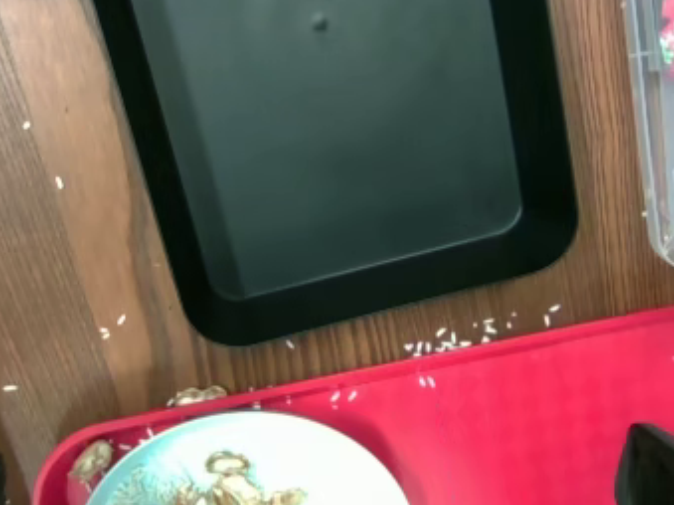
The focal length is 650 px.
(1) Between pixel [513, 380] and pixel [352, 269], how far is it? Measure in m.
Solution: Approximately 0.112 m
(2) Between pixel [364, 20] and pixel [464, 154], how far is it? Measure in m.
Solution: Approximately 0.083 m
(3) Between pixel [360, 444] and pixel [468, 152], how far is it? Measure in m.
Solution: Approximately 0.169 m
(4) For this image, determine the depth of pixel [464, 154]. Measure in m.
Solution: Approximately 0.330 m
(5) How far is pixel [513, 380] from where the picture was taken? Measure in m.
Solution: Approximately 0.364 m
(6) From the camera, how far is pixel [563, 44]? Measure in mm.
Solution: Approximately 325 mm
